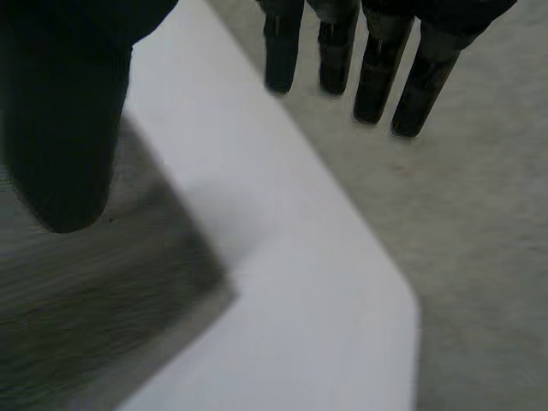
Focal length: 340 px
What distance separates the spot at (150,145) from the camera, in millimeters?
317 mm.
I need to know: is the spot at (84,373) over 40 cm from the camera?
No.
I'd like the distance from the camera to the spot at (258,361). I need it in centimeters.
27.6 cm.
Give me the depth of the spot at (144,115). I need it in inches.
13.2 in.
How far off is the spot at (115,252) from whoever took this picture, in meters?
0.234 m.
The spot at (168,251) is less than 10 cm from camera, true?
No.
